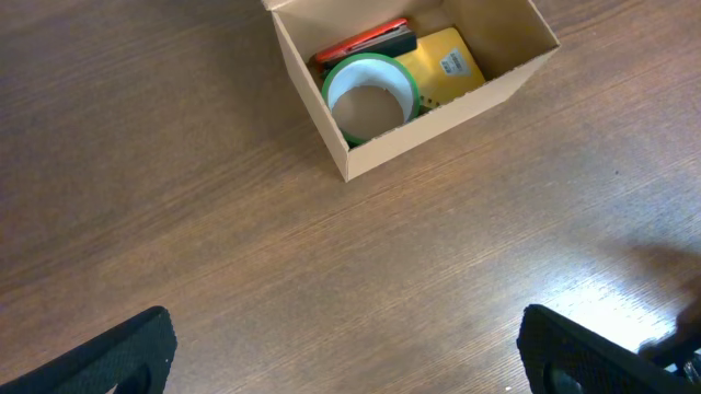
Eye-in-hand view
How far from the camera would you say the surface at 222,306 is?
0.341 m.
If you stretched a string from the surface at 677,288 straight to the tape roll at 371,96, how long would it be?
0.360 m.
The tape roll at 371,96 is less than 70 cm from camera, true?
Yes.
